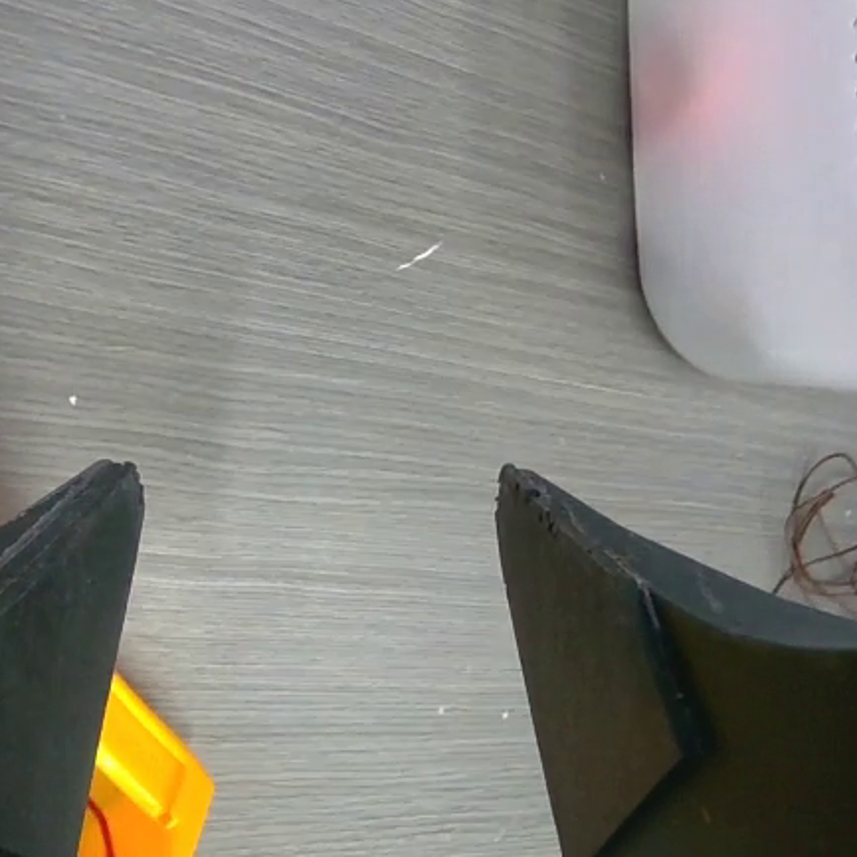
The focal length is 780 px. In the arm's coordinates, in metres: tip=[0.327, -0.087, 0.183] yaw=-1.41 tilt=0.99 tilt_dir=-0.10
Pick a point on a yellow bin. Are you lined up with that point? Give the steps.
Yellow bin: at (149, 788)
Going straight down, the gripper lands at: (163, 459)
Offset right in the image ≈ -0.010 m
Offset up in the image ≈ -0.108 m
Image right, in the arm's axes = (cos(yaw), sin(yaw)) = (cos(-1.41), sin(-1.41)) = (0.160, -0.987)
Image up, in the arm's axes = (-sin(yaw), cos(yaw)) = (0.987, 0.160)
Move = offset right × image right + offset up × image up = -0.010 × (0.160, -0.987) + (-0.108) × (0.987, 0.160) = (-0.108, -0.007) m
Goal = tip + move = (0.327, -0.087) + (-0.108, -0.007) = (0.219, -0.094) m
Distance to move = √((-0.108)² + (-0.007)²) = 0.108 m
Lined up (within 0.02 m)? 0.108 ≥ 0.02, so no
